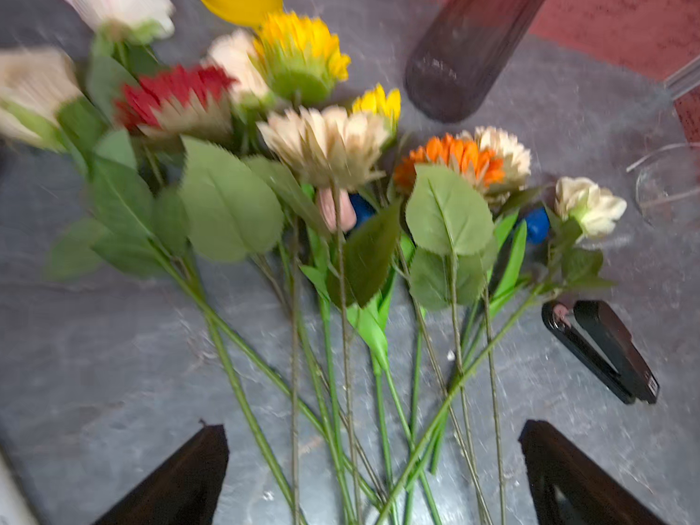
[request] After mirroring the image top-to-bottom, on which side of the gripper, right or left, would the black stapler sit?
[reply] Right
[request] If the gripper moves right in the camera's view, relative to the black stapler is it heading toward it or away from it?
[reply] Toward it
